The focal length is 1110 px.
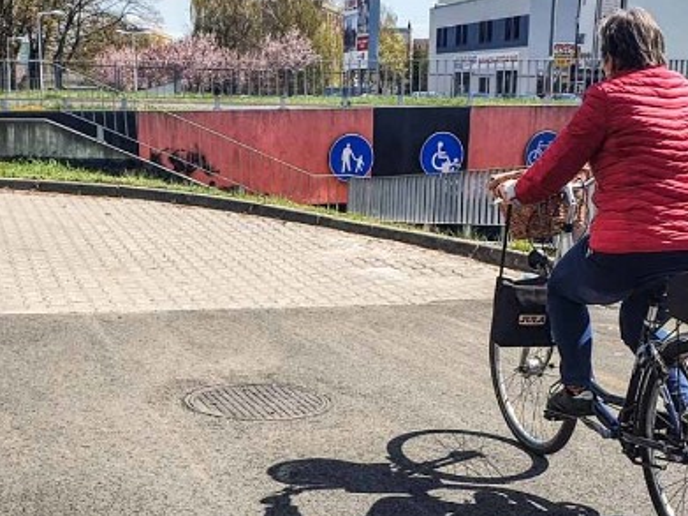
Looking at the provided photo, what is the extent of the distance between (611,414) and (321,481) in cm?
134

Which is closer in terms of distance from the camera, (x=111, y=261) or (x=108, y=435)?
(x=108, y=435)

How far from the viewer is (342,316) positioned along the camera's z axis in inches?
357

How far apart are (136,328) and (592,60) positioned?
26.4 meters

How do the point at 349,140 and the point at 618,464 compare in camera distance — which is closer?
the point at 618,464

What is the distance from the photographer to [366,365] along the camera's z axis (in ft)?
24.3

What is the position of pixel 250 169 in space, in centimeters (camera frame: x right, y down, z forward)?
(-213, -199, 2546)

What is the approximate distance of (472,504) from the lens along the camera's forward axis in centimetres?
487

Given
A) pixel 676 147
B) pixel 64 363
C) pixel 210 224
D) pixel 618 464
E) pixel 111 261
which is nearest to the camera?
pixel 676 147

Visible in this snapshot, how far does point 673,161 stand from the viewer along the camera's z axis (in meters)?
4.54

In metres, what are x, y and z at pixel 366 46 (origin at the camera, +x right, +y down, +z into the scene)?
(1.39, -13.00, 70.04)

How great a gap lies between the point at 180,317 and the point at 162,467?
357cm

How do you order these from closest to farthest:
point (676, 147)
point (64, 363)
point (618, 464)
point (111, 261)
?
point (676, 147) → point (618, 464) → point (64, 363) → point (111, 261)

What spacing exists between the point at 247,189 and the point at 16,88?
5.40 m

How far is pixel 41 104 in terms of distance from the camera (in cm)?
2438

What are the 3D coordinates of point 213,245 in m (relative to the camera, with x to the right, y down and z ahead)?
(-1.46, -0.13, 12.47)

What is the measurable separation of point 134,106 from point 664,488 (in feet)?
67.9

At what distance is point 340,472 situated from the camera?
5184 mm

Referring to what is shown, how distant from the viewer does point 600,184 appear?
4687mm

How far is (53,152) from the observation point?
20.2m

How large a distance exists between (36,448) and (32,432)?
0.92ft

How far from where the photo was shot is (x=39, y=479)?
4997mm
